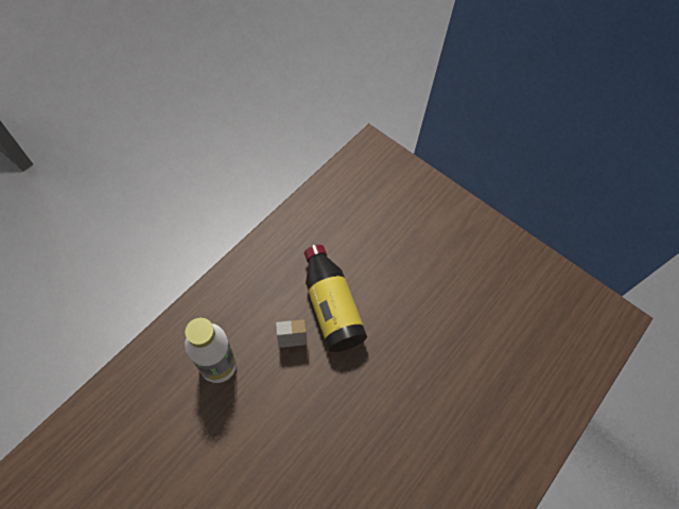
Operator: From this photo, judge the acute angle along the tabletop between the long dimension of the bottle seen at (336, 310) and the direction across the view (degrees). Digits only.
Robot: 71
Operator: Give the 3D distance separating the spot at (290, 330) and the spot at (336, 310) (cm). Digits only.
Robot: 6.5
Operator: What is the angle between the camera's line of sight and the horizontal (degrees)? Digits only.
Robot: 63
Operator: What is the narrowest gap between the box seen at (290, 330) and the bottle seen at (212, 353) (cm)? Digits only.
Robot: 5.8
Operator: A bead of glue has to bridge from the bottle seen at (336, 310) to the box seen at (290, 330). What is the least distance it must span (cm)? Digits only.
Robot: 1.9
